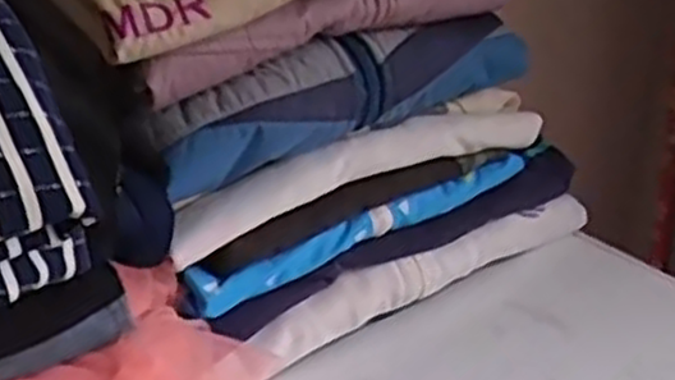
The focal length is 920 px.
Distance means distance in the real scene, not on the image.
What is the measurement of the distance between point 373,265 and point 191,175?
150mm

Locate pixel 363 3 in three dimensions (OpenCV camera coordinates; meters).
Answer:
(0.014, -0.099, 0.484)

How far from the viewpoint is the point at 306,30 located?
1.520 ft

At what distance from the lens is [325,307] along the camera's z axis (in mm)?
531

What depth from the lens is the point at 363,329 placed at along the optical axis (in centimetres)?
56.2

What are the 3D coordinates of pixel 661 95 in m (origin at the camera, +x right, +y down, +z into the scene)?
(0.383, -0.112, 1.065)

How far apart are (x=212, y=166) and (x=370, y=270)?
139 mm

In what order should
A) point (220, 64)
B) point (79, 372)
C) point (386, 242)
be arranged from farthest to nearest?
point (386, 242)
point (220, 64)
point (79, 372)

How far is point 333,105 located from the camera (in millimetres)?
490

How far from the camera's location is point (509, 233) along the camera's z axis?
628 mm

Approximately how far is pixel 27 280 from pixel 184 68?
0.154m

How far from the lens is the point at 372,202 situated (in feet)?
1.788

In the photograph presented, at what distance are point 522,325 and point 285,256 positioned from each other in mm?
162

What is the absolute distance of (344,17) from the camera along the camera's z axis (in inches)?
18.90

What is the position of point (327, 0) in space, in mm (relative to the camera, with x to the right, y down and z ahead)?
(-5, -98, 471)

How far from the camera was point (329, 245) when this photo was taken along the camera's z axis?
532 millimetres

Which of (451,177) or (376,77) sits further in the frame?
(451,177)

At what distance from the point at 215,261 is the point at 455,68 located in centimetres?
18.0

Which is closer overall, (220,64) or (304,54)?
(220,64)

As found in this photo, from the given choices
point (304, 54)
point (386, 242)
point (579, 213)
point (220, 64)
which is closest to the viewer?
point (220, 64)

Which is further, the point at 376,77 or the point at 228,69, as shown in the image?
the point at 376,77

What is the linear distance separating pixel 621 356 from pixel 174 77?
0.308 metres

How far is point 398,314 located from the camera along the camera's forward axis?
0.574 metres
